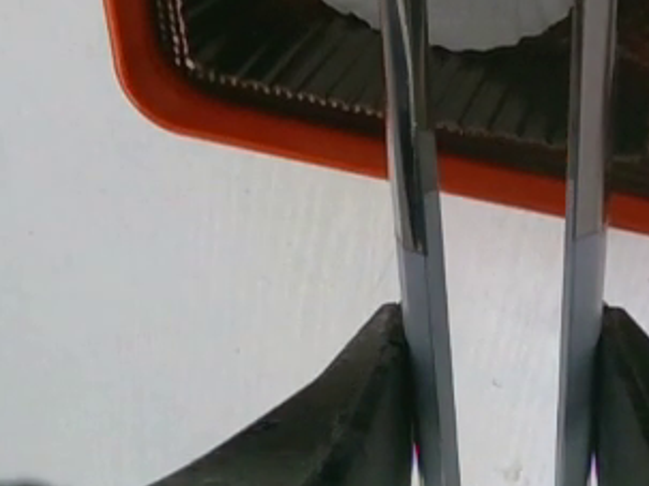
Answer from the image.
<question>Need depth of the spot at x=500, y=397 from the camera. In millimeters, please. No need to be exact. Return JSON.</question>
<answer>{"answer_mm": 289}</answer>
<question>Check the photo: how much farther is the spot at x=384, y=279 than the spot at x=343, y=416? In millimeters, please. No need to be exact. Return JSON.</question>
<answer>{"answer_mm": 181}</answer>
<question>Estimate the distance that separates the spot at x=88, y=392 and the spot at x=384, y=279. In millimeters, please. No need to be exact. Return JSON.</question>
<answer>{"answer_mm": 149}</answer>
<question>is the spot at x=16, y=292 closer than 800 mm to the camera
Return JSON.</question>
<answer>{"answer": true}</answer>
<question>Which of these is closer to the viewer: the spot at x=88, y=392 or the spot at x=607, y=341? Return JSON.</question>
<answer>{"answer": "spot at x=607, y=341"}</answer>
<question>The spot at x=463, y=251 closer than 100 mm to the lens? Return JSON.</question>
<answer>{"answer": false}</answer>
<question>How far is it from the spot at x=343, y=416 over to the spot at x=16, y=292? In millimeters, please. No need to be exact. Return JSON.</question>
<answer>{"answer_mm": 277}</answer>
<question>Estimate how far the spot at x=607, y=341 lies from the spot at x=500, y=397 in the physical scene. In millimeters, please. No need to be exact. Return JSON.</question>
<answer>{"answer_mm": 176}</answer>
